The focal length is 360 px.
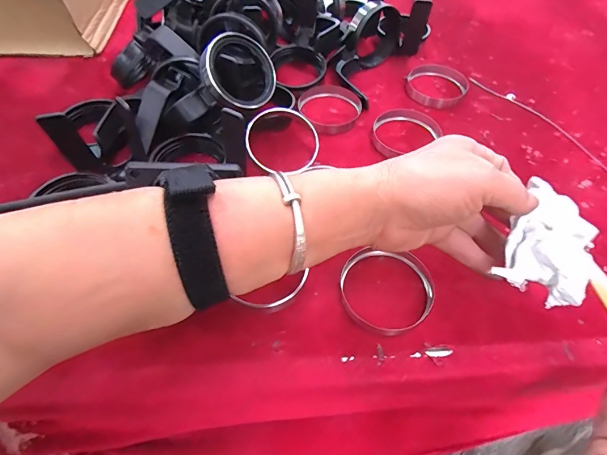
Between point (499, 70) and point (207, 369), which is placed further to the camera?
point (499, 70)

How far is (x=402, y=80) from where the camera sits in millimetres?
453

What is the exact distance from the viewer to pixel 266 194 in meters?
0.184

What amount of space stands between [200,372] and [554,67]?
55.9cm

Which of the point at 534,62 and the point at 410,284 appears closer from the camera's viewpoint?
the point at 410,284

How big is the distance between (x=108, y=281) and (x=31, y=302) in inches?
1.14

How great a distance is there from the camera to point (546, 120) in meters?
0.412

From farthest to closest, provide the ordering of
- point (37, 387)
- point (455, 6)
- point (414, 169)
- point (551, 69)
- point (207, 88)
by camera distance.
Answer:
1. point (455, 6)
2. point (551, 69)
3. point (207, 88)
4. point (37, 387)
5. point (414, 169)

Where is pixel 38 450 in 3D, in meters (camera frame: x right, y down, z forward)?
(-0.205, 0.172, 0.282)

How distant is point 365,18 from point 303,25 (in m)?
0.080

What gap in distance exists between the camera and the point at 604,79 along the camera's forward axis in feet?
1.514

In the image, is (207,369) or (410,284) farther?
(410,284)

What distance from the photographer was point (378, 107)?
42.1 centimetres

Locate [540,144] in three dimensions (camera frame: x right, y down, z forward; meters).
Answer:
(0.260, -0.090, 0.389)

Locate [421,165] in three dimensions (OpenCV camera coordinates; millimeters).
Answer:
(64, -34, 193)

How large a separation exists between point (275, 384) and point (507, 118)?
0.387 m

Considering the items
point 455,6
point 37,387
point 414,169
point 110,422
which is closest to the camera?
point 414,169

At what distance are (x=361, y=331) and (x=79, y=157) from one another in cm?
27.0

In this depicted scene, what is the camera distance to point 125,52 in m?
0.385

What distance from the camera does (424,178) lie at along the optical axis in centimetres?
18.7

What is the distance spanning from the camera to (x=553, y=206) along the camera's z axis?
24.1 centimetres

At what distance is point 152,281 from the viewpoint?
0.169m

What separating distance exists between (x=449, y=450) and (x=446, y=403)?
90 millimetres
